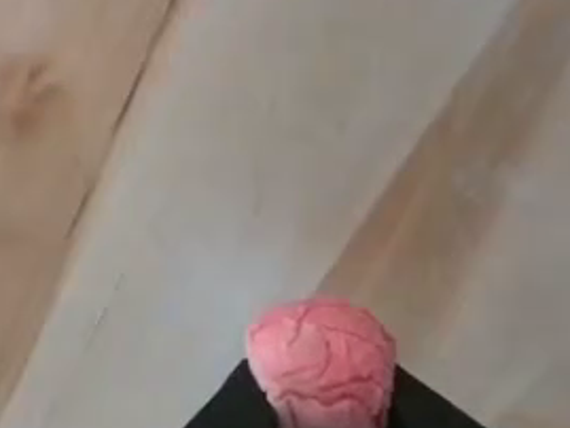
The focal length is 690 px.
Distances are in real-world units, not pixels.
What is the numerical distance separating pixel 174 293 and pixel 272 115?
50 millimetres

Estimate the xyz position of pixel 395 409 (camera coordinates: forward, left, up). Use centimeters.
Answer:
(8.5, -1.4, -2.5)

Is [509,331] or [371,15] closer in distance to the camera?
[371,15]

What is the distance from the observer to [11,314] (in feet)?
0.556

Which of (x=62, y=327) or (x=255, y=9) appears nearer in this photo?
(x=255, y=9)

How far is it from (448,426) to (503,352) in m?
0.095

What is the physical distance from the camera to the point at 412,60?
0.142 meters

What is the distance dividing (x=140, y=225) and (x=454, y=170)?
71 millimetres

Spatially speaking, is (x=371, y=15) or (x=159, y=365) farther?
(x=159, y=365)

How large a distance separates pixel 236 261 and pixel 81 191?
0.039 meters

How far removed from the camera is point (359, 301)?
0.164 metres

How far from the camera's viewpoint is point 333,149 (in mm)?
150

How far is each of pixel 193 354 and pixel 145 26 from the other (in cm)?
8.0

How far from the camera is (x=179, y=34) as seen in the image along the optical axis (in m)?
0.141

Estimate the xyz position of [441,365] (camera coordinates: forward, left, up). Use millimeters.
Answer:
(169, -39, -38)

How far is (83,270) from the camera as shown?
6.44 inches

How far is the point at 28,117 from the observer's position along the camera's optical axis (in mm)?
149

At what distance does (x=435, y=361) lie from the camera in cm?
16.9

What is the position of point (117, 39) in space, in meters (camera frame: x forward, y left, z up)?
(0.142, 0.034, 0.036)

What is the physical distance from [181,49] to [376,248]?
2.41 inches

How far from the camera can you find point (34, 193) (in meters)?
0.156
